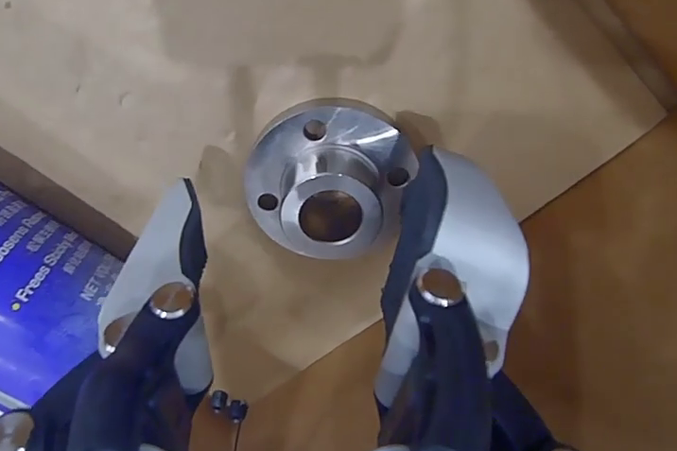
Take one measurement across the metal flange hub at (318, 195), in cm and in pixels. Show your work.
Actual size: about 5.2 cm
Edges: (294, 253), (359, 102)
Apparent size = sqrt((359 - 294)^2 + (253 - 102)^2) = 164 px
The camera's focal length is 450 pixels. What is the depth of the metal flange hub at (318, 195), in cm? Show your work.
Depth = focal length * actual size / apparent size = 450 * 5.2 / 164 = 14.3 cm
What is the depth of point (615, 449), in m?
0.091
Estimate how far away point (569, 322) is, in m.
0.117
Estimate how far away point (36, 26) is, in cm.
13.4
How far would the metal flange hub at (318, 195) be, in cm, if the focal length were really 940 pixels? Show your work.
Depth = focal length * actual size / apparent size = 940 * 5.2 / 164 = 29.8 cm
